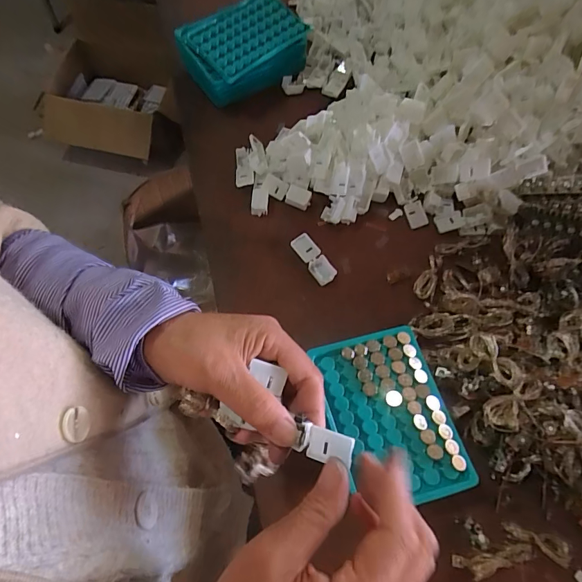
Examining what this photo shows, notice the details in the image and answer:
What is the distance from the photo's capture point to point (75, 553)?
8.02 inches

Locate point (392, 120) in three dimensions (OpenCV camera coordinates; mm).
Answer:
(106, -180, 448)

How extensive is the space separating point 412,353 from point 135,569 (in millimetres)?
259

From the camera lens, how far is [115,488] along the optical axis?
0.845 feet

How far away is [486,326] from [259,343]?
0.744ft

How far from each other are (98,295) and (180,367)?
8.8 centimetres

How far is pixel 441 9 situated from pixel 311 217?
370 millimetres

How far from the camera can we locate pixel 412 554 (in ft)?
0.63

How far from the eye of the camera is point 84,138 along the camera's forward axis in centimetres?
134.2

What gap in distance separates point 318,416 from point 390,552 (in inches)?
3.28

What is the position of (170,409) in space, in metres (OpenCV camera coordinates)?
(-0.121, 0.119, 0.375)

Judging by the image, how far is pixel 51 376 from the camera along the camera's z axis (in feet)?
0.75

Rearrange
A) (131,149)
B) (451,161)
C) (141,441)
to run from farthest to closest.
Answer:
(131,149) → (451,161) → (141,441)

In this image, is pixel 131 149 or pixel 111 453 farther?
pixel 131 149

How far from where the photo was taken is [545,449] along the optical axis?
316mm

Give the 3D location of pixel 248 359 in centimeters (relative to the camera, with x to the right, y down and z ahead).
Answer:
(-2.9, 4.6, 25.3)

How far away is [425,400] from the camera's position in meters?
0.33

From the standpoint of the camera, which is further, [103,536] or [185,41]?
[185,41]

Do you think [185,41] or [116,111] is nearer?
[185,41]

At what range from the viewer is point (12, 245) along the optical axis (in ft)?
1.04

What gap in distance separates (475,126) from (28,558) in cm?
52.9

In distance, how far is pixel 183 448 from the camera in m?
0.36

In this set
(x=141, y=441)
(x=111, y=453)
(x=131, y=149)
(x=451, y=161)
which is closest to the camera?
(x=111, y=453)
